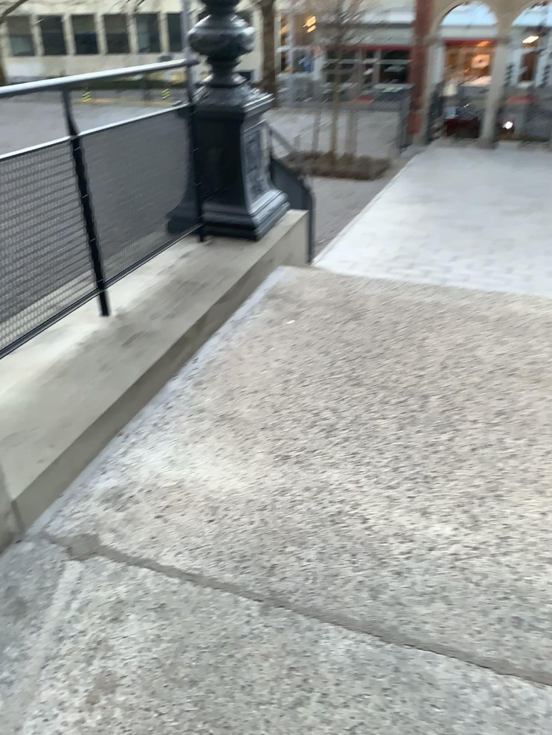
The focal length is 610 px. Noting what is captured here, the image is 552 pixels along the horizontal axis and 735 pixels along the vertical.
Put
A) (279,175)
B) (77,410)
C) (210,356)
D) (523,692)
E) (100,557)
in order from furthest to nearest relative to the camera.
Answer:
(279,175), (210,356), (77,410), (100,557), (523,692)

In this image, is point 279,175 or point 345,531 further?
point 279,175

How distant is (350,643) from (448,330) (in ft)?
6.23

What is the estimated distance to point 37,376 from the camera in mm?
2426

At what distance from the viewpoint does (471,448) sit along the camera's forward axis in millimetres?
2232

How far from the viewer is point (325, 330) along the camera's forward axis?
3.10m

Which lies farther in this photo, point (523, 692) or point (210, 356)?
point (210, 356)

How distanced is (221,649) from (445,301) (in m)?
2.40

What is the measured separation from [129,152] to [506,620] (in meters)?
2.47

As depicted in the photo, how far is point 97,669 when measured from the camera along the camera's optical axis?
1.49 m

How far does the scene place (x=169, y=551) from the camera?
182 cm

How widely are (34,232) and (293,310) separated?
4.70 ft

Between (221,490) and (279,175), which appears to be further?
(279,175)

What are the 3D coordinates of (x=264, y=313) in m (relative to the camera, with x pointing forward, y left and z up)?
(3.28, 0.06, 0.25)

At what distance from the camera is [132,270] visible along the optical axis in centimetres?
324

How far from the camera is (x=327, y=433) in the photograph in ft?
7.64

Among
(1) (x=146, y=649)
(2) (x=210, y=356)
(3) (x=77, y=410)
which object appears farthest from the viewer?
(2) (x=210, y=356)

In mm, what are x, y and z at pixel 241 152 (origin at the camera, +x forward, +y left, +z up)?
(3721, 204, 1270)

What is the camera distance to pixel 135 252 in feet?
10.2

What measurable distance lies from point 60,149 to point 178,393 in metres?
1.09

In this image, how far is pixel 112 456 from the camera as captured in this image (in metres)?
2.20

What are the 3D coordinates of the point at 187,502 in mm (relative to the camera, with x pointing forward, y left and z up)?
(2002, 289, -471)

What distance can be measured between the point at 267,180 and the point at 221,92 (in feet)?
3.57
